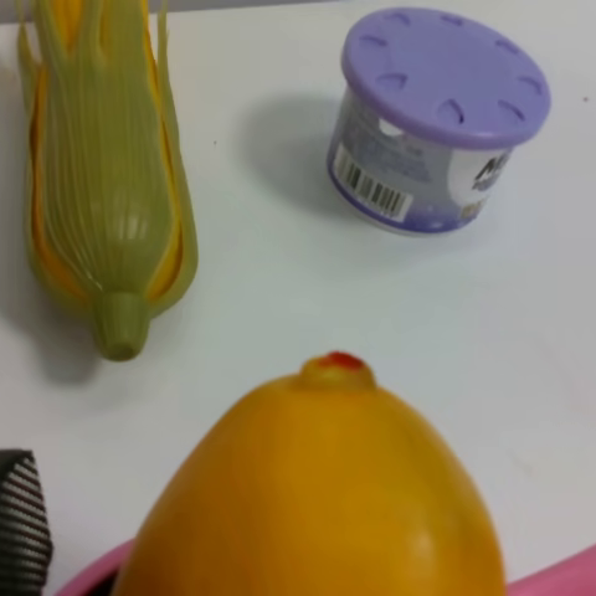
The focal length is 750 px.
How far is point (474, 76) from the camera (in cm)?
25.3
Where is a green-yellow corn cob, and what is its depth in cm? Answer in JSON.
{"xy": [107, 211], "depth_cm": 19.1}
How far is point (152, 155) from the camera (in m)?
0.207
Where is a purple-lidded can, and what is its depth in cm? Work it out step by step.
Position in the image: (436, 118)
Opposite edges: (340, 110), (531, 137)
Size in pixels = sqrt((531 - 340)^2 + (137 - 110)^2) = 193 px
True size: about 6.4 cm
Depth = focal length * true size / size in pixels = 750 * 6.4 / 193 = 24.9 cm
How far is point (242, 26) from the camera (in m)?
0.335
